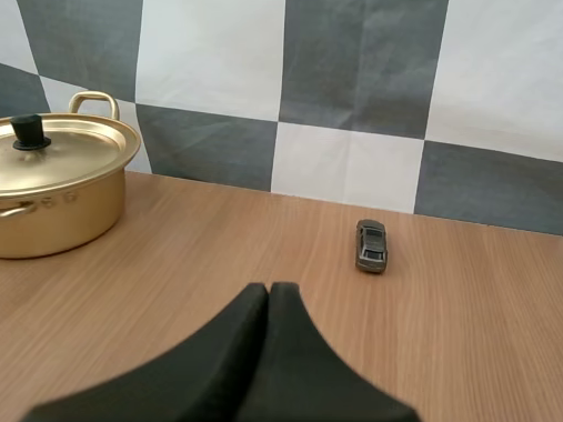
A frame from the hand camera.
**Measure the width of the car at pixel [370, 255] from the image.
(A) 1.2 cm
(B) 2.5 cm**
B

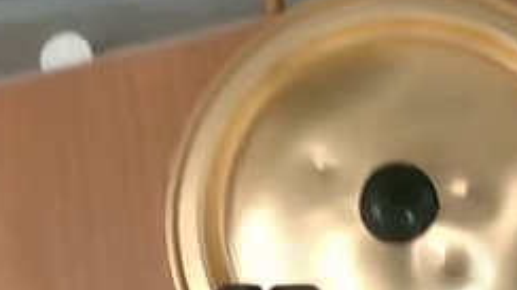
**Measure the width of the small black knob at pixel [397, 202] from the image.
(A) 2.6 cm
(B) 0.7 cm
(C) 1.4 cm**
A

